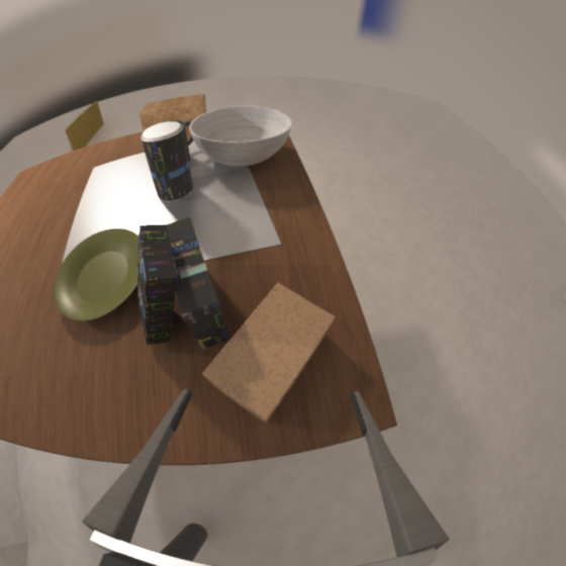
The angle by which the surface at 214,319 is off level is 90 deg.
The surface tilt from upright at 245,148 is 13 deg.
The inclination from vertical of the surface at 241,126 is 34 deg.
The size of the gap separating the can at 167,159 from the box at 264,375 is 24.6 centimetres.
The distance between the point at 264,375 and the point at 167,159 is 32.3 centimetres.
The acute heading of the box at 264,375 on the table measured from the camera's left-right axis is 56 deg.
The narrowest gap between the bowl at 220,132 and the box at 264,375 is 25.0 centimetres.
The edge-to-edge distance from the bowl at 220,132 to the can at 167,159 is 3.1 centimetres.
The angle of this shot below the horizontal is 56 deg.
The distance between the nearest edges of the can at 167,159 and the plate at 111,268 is 8.6 centimetres.
